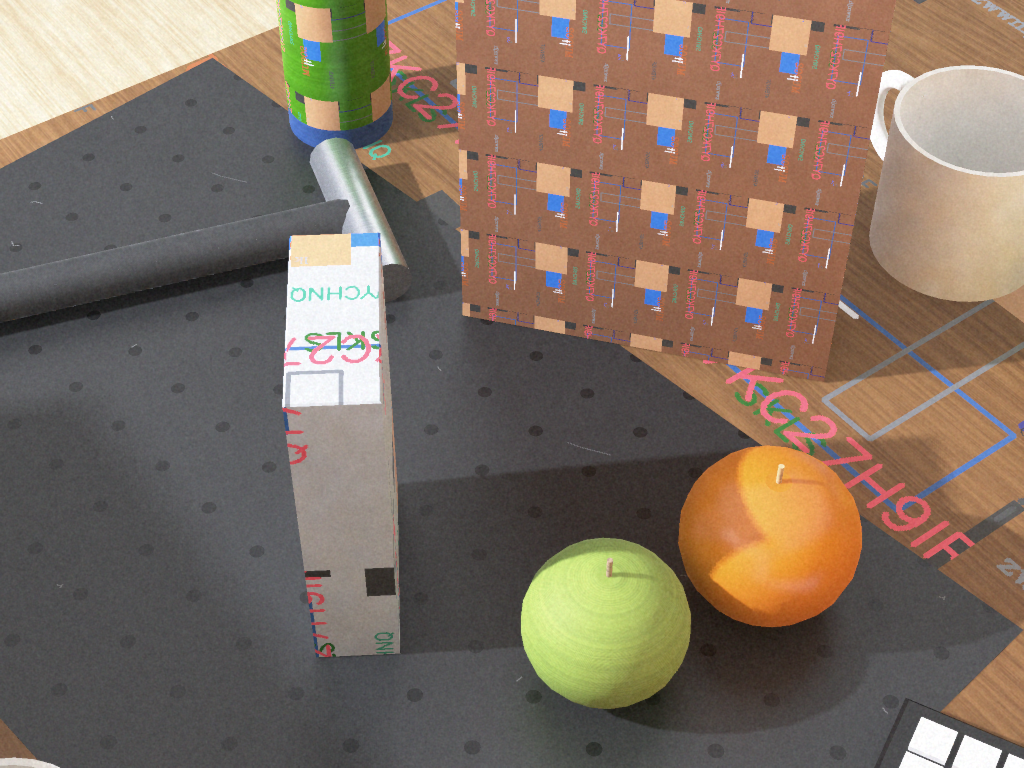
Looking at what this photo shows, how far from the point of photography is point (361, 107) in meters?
1.016

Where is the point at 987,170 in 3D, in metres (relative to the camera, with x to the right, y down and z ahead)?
(0.265, -0.119, 0.991)

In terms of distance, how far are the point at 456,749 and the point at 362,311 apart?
7.70 inches

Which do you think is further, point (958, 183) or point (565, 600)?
point (958, 183)

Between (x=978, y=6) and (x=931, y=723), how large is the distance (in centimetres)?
55.7

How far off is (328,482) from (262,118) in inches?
16.07

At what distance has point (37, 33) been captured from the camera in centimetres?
256.4

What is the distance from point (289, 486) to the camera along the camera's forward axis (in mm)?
860

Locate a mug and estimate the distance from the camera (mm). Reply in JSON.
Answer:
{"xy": [945, 204], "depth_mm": 908}

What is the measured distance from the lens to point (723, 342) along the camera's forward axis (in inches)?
35.67

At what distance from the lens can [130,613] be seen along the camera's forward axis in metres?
0.808

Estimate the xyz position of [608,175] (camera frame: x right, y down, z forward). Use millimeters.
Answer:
(46, -99, 847)

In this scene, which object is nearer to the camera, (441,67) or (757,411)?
(757,411)

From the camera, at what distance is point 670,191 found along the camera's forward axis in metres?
0.844

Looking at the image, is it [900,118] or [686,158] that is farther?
[900,118]

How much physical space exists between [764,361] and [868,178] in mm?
171

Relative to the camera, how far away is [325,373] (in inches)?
26.89

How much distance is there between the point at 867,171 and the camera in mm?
1024
